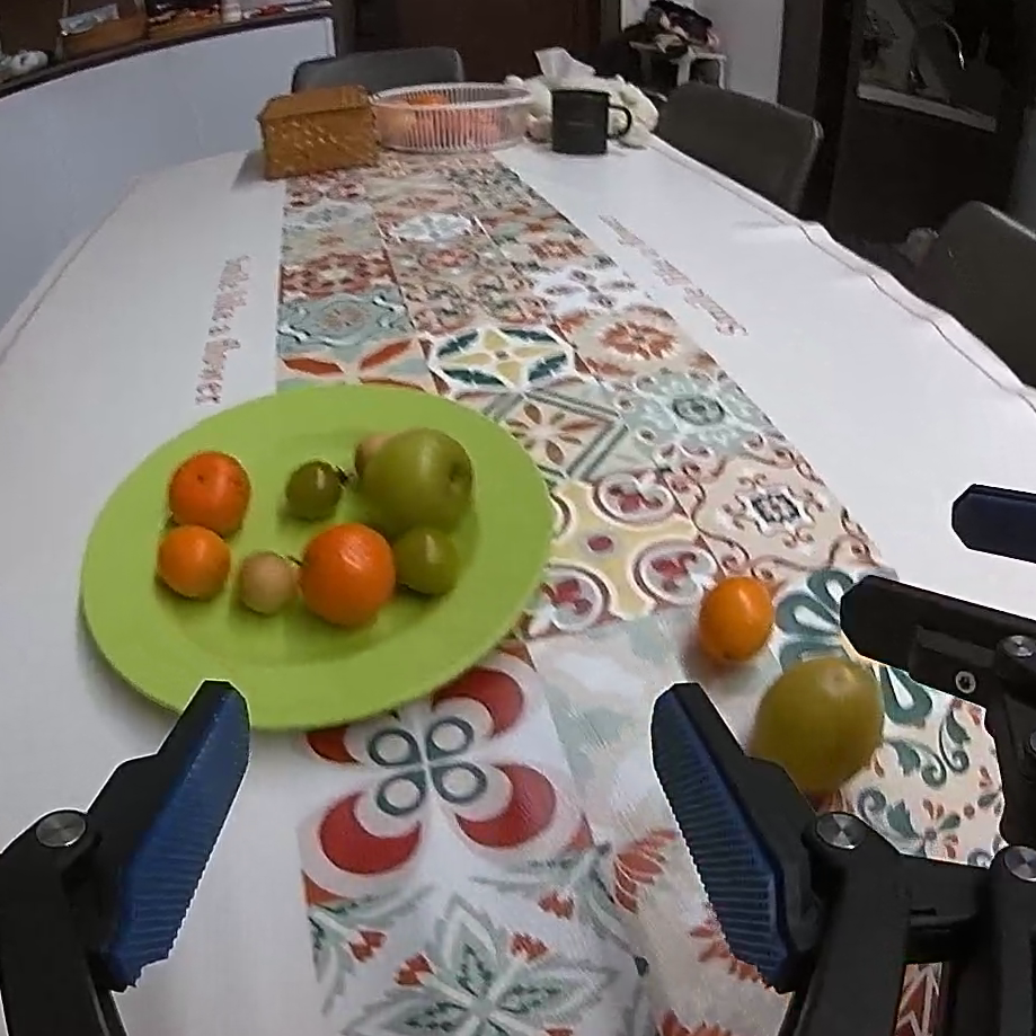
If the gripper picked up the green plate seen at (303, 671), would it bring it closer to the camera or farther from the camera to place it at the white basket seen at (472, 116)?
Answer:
farther
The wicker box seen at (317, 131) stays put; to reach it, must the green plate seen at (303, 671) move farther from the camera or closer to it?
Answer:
farther
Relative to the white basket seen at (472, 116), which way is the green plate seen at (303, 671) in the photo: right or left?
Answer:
left
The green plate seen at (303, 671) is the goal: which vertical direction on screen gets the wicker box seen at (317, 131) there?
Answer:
down
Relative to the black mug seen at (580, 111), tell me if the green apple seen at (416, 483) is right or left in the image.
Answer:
left
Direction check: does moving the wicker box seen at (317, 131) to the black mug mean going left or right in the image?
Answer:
right
